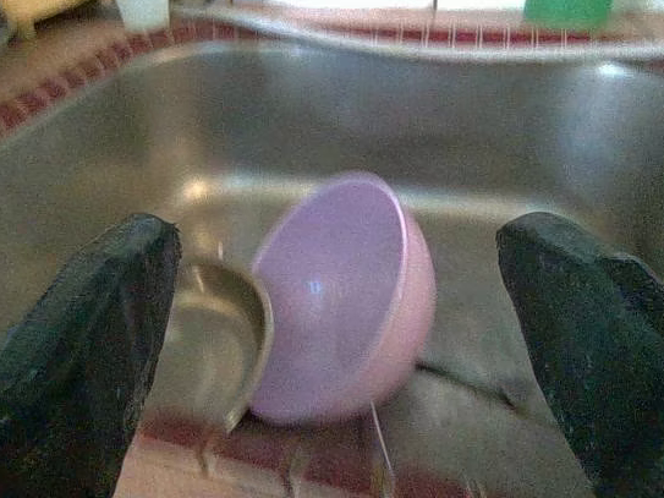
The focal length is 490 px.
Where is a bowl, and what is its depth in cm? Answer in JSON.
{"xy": [345, 271], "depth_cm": 30.4}
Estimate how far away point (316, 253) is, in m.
0.325
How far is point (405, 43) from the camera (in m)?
0.369
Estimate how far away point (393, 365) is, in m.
0.232
